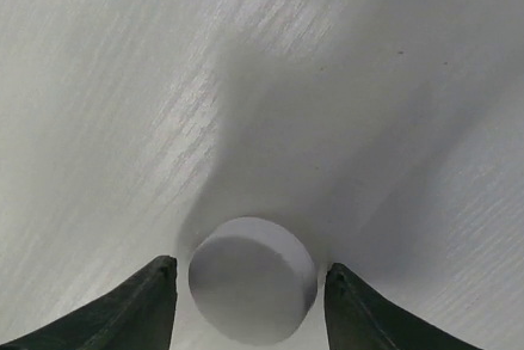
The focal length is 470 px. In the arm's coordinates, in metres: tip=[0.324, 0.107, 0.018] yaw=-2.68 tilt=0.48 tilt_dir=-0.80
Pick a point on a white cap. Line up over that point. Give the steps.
White cap: pixel (251, 271)
Spot straight below the gripper: (248, 271)
Offset right in the picture ~ 0.003 m
Offset up in the picture ~ 0.005 m
Picture right, in the arm's axes = (cos(yaw), sin(yaw)) = (cos(-2.68), sin(-2.68)) = (-0.895, -0.445)
Picture up, in the arm's axes = (-sin(yaw), cos(yaw)) = (0.445, -0.895)
Move = offset right * picture right + offset up * picture up = 0.003 * (-0.895, -0.445) + 0.005 * (0.445, -0.895) = (0.000, -0.006) m
Target = tip + move = (0.324, 0.107) + (0.000, -0.006) = (0.324, 0.101) m
Length of the move = sqrt(0.000**2 + (-0.006)**2) = 0.006 m
Lined up to begin with (within 0.02 m)? 0.006 < 0.02, so yes
